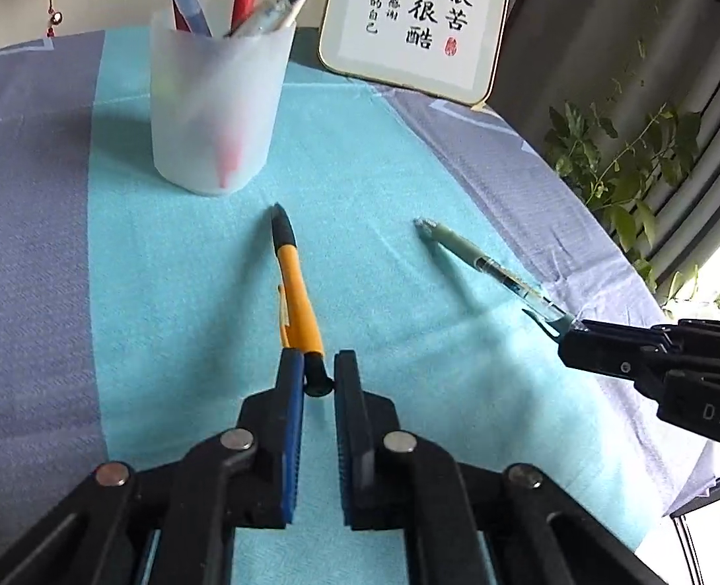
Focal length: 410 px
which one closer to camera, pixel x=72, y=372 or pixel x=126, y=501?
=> Pixel x=126, y=501.
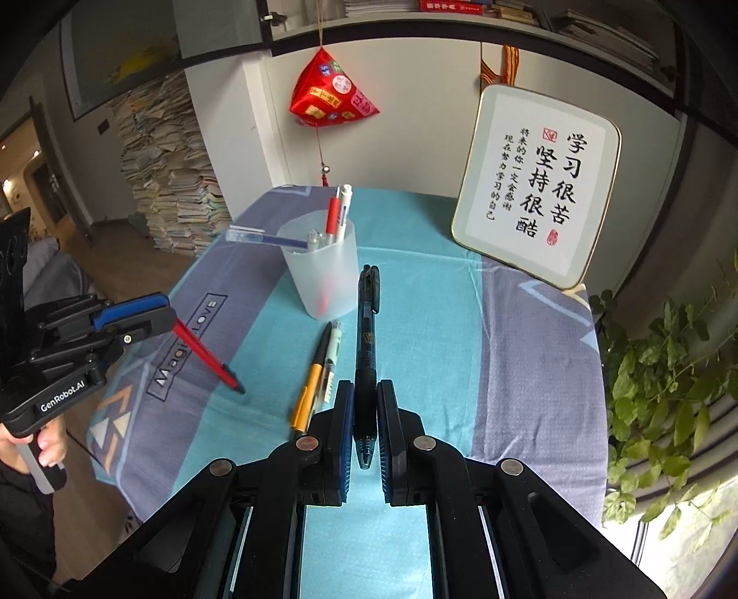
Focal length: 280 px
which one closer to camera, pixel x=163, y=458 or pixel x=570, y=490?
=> Pixel x=570, y=490.
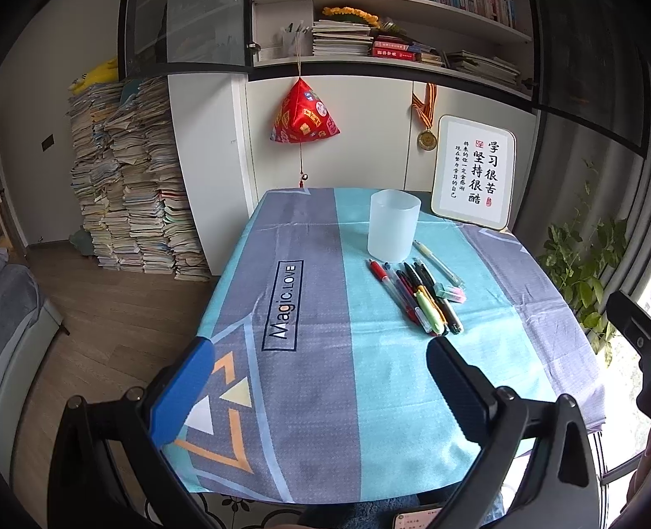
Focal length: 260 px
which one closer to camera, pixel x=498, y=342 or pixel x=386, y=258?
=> Pixel x=498, y=342.
